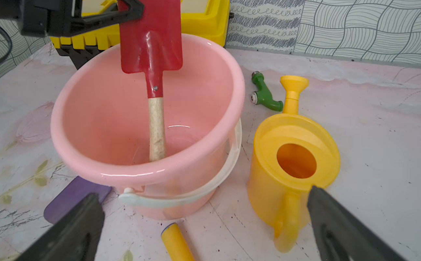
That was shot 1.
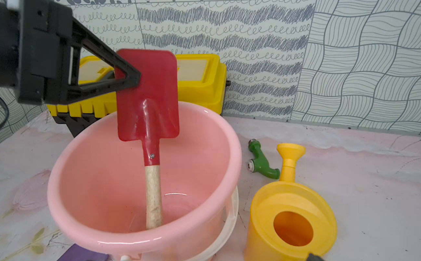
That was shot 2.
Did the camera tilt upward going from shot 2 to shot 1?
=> no
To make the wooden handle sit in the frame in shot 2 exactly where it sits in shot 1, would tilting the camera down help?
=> yes
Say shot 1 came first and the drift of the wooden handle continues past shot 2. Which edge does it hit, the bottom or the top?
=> the bottom
